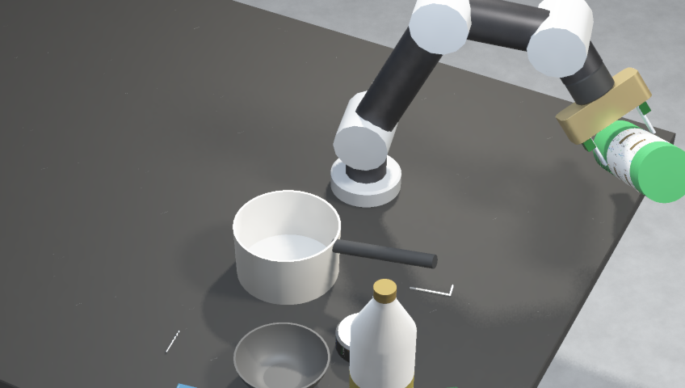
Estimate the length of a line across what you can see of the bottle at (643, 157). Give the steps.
Real size: about 8.5 cm
Endpoints: (629, 185), (655, 136)
Apparent size = sqrt((655 - 629)^2 + (185 - 136)^2) = 55 px
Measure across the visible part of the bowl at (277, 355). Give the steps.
Real size: about 14.1 cm
Endpoints: (233, 355), (329, 355)
Apparent size = 329 - 233 = 96 px
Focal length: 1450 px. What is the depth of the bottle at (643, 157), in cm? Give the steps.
Distance from the camera = focal length * real size / apparent size = 1450 * 8.5 / 55 = 224.1 cm
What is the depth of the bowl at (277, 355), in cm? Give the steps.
Distance from the camera = focal length * real size / apparent size = 1450 * 14.1 / 96 = 213.0 cm
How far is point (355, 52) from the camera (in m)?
2.810
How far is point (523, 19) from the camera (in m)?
2.221
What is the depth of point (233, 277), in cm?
232.4
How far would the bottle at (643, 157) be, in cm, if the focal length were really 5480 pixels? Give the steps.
Distance from the camera = focal length * real size / apparent size = 5480 * 8.5 / 55 = 846.9 cm
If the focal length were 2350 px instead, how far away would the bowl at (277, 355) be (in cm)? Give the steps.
Distance from the camera = focal length * real size / apparent size = 2350 * 14.1 / 96 = 345.2 cm
